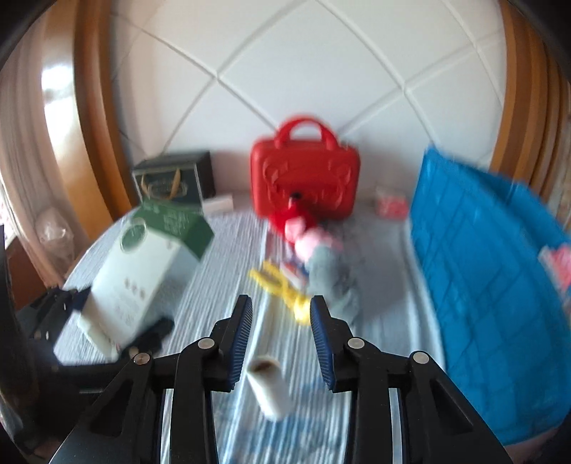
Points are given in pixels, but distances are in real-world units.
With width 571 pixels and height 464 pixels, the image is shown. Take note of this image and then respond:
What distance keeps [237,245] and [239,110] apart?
42.2cm

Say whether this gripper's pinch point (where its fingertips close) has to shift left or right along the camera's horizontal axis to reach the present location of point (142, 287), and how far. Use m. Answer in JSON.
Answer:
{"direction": "left", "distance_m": 0.103}

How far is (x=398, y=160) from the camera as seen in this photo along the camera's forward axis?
632mm

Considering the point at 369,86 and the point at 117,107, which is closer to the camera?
the point at 369,86

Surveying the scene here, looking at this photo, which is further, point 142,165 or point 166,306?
point 142,165

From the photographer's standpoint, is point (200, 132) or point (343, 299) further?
point (200, 132)

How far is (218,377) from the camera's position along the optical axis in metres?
0.06

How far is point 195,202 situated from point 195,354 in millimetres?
678

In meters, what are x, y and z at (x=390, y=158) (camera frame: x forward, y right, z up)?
(0.633, 0.367, 0.281)

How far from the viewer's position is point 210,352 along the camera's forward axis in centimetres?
7.3

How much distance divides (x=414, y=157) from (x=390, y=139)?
0.376 ft

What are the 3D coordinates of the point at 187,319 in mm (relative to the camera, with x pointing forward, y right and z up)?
(403, -190, -159)

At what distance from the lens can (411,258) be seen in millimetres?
507

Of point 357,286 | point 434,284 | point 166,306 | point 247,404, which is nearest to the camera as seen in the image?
point 166,306

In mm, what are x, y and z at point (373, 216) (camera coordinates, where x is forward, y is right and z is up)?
(668, 302, 84)

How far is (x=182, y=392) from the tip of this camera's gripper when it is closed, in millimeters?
84

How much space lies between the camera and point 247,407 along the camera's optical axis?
279 millimetres

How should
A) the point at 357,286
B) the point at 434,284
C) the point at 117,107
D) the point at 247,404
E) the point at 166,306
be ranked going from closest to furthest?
1. the point at 166,306
2. the point at 247,404
3. the point at 434,284
4. the point at 357,286
5. the point at 117,107

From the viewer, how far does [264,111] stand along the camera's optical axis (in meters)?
0.59

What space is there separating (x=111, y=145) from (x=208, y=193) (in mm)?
448

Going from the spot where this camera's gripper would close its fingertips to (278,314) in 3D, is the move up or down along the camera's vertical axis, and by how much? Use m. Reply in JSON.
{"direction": "down", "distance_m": 0.106}

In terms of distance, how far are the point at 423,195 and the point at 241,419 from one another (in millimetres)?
568

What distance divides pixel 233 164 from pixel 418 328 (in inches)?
28.54

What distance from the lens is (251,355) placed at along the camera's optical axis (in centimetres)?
35.2

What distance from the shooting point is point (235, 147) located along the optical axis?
678 mm

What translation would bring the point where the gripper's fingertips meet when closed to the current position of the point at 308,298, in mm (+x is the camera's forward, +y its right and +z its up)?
(286, 52, -72)

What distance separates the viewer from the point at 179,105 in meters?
0.58
